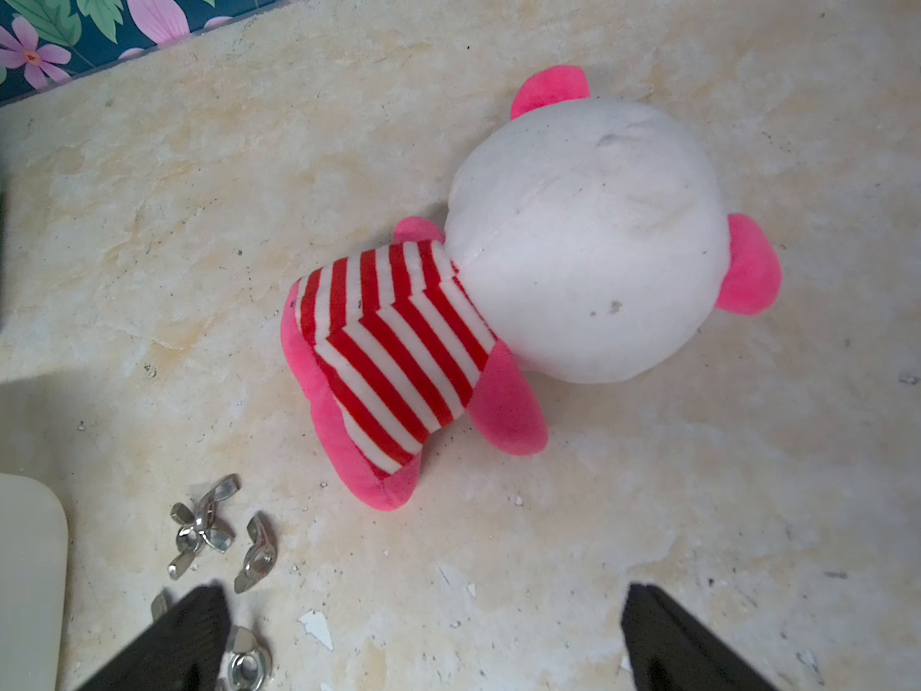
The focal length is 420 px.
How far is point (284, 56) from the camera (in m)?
0.310
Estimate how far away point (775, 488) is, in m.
0.182
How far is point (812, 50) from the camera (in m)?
0.231
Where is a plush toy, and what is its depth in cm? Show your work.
Pixel: (584, 269)
Edge pixels: (311, 405), (706, 156)
Apparent size = √((706 - 311)² + (405 - 156)²) = 467 px
Physical size ≈ 16.6 cm
Depth = focal length · physical size / apparent size = 420 · 16.6 / 467 = 14.9 cm
